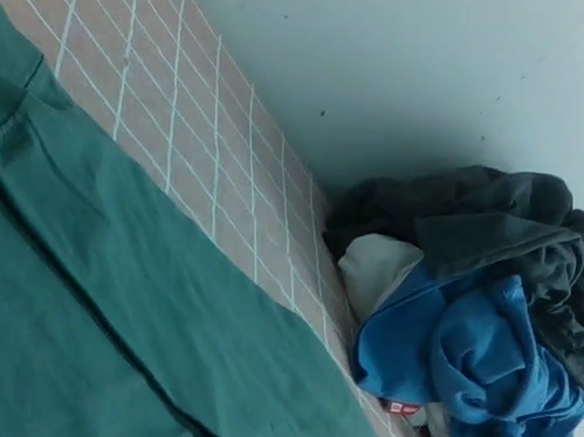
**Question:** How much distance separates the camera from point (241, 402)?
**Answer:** 20.0 inches

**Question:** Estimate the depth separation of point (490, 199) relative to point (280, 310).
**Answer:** 7.0 inches

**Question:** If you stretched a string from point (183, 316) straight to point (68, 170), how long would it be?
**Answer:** 3.7 inches

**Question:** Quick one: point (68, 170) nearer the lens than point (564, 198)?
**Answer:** yes

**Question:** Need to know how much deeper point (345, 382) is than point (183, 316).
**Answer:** 6.6 inches

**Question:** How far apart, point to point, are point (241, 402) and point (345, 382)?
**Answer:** 6.5 inches

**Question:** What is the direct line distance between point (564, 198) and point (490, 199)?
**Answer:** 2.6 inches

